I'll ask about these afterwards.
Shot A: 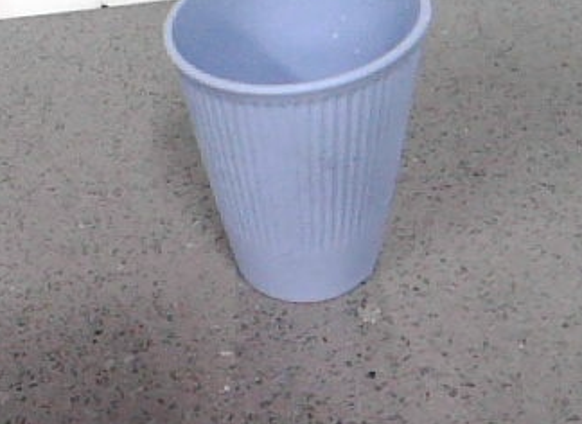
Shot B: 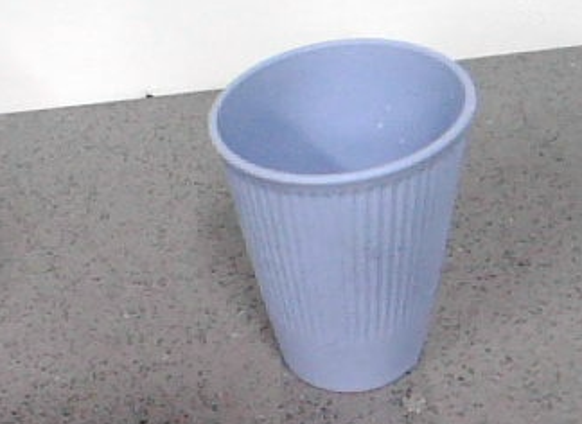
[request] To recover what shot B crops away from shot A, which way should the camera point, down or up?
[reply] down
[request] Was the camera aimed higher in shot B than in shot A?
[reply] yes
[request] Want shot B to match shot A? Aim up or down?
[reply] down
